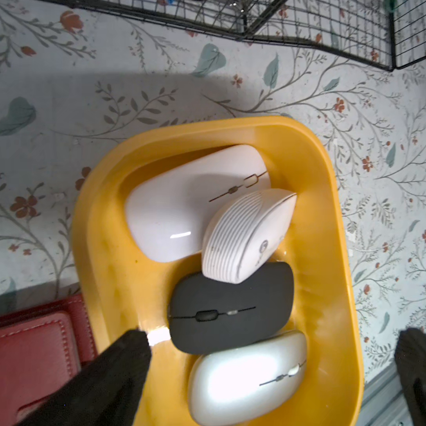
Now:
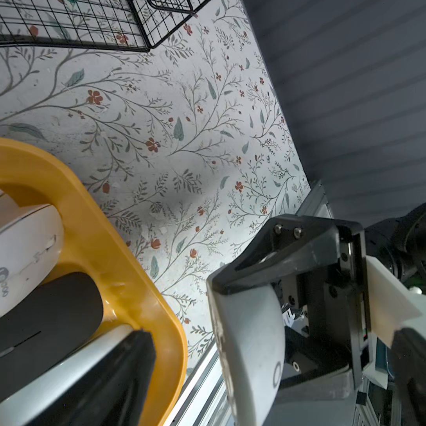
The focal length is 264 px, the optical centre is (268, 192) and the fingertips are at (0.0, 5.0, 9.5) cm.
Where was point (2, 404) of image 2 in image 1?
[212, 355]
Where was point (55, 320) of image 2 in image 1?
[265, 303]
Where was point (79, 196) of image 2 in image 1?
[330, 196]
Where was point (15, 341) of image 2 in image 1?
[239, 307]
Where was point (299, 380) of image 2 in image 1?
out of view
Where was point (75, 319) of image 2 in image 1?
[275, 308]
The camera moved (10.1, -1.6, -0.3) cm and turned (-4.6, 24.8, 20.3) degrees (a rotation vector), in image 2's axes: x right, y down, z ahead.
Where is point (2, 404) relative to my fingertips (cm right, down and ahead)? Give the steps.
Match in image 1: (212, 355)
Lens distortion: small
Corrected for the turn = (212, 355) rotated by (4.6, -24.8, -20.3) degrees = (151, 380)
Disparity in x = 151 - 2 = 149 px
Pixels from centre = 151 - 268 = -117 px
Depth = (focal length × move right - pixels from centre × move ahead) / disparity = (264 × 10.1 - (-117) × (-0.3)) / 149 = (2666.4 - 35.1) / 149 = 2631.3 / 149 = 17.7 cm
Right of the camera ≈ -17.9 cm
Down from the camera ≈ 13.3 cm
Offset = (right, down, depth) - fingertips = (-17.9, 13.3, 17.7) - (0.0, 5.0, 9.5) = (-17.9, 8.3, 8.2) cm
Between the fingers? no
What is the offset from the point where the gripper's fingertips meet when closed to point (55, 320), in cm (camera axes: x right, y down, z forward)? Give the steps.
Match in image 1: (265, 303)
Lens distortion: small
Corrected for the turn = (265, 303) rotated by (4.6, -24.8, -20.3) degrees = (186, 300)
Disparity in x = 186 - 55 = 131 px
Pixels from centre = 186 - 268 = -82 px
Depth = (focal length × move right - pixels from centre × move ahead) / disparity = (264 × 10.1 - (-82) × (-0.3)) / 131 = (2666.4 - 24.6) / 131 = 2641.8 / 131 = 20.2 cm
Right of the camera ≈ -16.4 cm
Down from the camera ≈ 9.2 cm
Offset = (right, down, depth) - fingertips = (-16.4, 9.2, 20.2) - (0.0, 5.0, 9.5) = (-16.4, 4.2, 10.7) cm
Between the fingers? no
